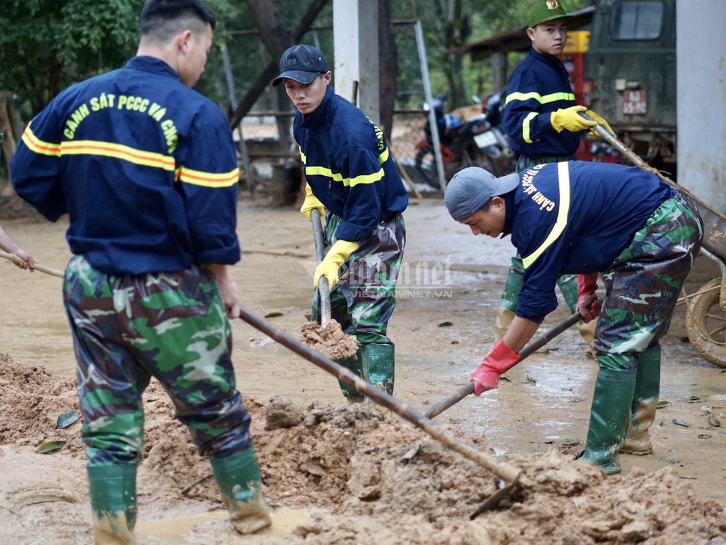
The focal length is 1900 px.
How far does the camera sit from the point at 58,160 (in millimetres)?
6405

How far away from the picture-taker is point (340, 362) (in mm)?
9696

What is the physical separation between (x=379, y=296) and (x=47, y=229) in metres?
17.1

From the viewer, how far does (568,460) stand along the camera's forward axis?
284 inches

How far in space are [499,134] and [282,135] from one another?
3623 millimetres

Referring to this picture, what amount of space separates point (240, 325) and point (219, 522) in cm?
766

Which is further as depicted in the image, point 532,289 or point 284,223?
point 284,223

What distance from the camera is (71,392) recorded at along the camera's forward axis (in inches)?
396

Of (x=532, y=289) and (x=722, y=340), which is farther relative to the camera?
(x=722, y=340)

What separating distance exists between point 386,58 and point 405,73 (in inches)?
527

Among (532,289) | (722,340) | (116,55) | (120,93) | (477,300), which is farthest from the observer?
(116,55)

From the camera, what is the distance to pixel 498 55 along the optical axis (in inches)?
1579

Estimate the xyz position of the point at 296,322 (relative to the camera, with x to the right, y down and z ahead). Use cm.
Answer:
(-52, 39, 1474)

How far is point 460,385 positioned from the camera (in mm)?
11489

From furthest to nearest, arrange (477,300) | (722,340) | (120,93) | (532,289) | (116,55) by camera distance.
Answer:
(116,55) → (477,300) → (722,340) → (532,289) → (120,93)

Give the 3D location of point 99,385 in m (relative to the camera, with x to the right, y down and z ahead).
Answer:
(-0.89, 0.38, 6.40)

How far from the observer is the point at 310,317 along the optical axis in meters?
10.0

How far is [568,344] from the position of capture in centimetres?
1373

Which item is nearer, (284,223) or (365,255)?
(365,255)

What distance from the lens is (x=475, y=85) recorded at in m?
62.0

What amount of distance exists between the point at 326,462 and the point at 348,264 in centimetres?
178

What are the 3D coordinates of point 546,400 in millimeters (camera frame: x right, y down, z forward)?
(1062, 740, 11048)

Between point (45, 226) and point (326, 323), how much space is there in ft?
58.5
